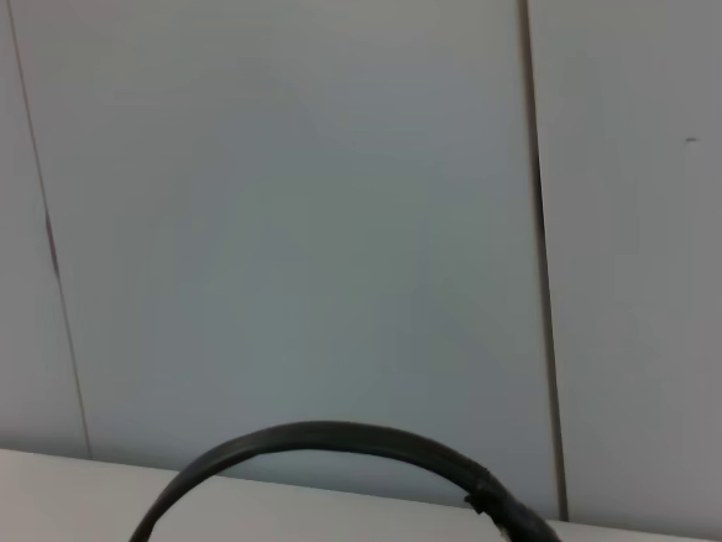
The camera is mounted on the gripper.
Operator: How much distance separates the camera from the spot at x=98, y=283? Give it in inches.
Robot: 23.1
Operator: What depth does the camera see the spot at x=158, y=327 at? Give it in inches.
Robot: 22.3
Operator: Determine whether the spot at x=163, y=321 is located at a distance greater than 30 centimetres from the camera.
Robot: yes
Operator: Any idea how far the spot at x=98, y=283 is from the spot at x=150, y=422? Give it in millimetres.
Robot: 116
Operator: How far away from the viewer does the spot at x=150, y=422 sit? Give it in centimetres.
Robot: 59.3
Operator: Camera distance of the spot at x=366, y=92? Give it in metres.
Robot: 0.448
